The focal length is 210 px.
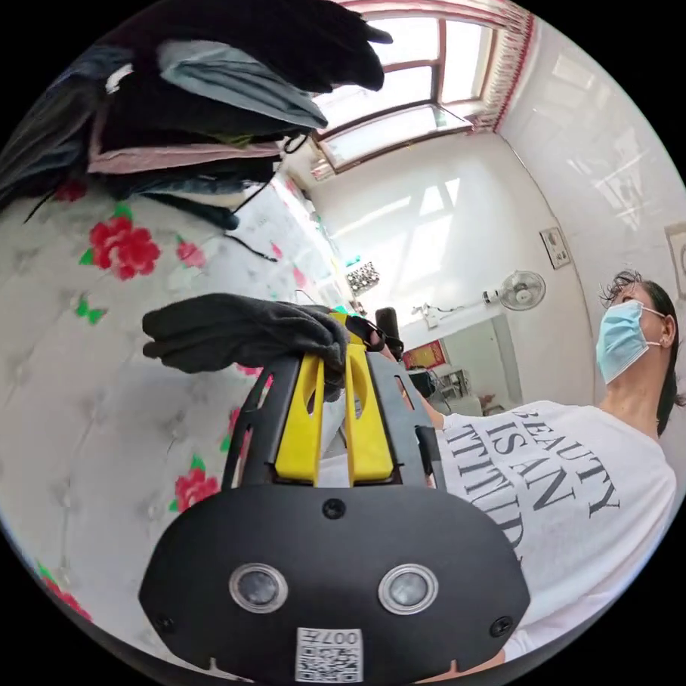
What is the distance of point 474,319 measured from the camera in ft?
7.29

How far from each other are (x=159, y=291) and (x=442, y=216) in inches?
104.08

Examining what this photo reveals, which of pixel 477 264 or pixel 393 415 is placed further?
pixel 477 264

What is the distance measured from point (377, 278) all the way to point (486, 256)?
1.35 metres

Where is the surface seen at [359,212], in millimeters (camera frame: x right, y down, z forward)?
(194, -1519, 2213)

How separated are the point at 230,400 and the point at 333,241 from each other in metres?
2.37

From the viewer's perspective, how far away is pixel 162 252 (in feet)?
1.08

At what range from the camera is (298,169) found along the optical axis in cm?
181.6

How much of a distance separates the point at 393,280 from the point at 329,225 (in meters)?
1.01

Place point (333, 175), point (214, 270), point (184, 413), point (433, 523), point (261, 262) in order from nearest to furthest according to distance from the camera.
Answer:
point (433, 523) < point (184, 413) < point (214, 270) < point (261, 262) < point (333, 175)

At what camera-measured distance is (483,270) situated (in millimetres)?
2073

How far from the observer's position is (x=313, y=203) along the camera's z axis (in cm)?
225.9

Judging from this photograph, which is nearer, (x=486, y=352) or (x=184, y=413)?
(x=184, y=413)

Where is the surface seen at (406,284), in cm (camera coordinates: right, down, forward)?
(71.8, -66.6, 231.0)

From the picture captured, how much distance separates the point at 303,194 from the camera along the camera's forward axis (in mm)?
2108

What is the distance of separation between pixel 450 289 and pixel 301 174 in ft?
6.99

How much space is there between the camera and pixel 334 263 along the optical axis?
6.799ft

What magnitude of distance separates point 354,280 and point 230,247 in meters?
1.84

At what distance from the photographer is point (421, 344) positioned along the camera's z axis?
2.40m

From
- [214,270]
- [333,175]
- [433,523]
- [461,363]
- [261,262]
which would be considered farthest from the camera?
[461,363]

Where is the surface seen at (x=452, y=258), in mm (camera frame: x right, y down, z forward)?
(1252, -955, 2127)

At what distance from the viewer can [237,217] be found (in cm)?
57.8

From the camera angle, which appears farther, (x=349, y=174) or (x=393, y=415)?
(x=349, y=174)
